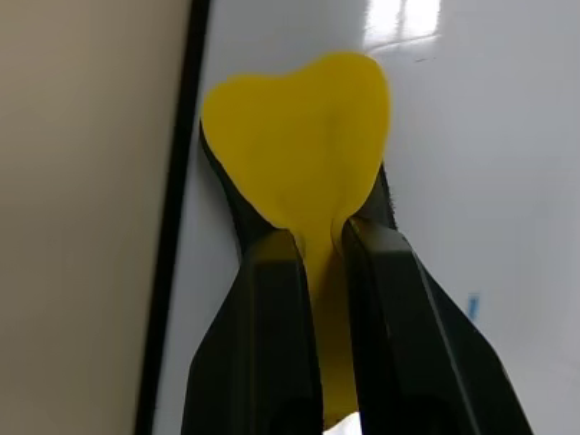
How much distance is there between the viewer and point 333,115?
10.1 centimetres

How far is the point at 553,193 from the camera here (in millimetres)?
126

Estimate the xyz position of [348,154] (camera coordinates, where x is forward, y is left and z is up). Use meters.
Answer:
(0.101, -0.010, 0.011)

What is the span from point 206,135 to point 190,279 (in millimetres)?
37

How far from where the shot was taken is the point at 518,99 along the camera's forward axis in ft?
0.40

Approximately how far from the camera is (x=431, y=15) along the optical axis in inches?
4.65

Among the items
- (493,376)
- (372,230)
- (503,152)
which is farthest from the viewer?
(503,152)

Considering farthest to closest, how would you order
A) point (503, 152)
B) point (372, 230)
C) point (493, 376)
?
1. point (503, 152)
2. point (372, 230)
3. point (493, 376)

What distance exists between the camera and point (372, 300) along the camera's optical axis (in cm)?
7.4

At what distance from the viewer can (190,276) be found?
0.12m

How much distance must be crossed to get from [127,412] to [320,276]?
0.06m

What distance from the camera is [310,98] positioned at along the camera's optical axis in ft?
0.33

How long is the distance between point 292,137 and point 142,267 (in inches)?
1.89

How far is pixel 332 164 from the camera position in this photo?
10.0cm

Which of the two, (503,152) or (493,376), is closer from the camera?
(493,376)

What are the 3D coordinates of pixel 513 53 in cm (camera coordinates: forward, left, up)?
(12.1, -4.7, 3.5)

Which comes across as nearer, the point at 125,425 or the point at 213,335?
the point at 213,335

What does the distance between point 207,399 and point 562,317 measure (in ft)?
0.32

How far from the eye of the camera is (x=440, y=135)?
122mm

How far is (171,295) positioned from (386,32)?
0.07m

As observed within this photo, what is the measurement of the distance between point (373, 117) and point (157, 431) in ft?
0.28

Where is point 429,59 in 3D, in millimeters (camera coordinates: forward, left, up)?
(120, -30, 33)

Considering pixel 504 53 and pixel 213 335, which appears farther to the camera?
pixel 504 53
